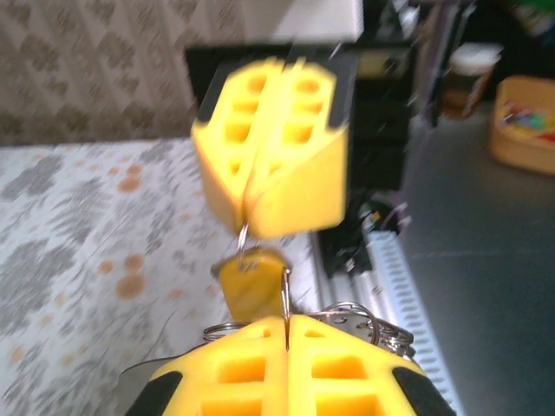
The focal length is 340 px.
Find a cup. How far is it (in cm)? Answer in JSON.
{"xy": [473, 61], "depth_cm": 65.3}
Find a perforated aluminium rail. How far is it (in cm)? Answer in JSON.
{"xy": [392, 272], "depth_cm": 47.5}
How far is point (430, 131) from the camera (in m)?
0.712
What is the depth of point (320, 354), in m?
0.071
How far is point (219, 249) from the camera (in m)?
0.506
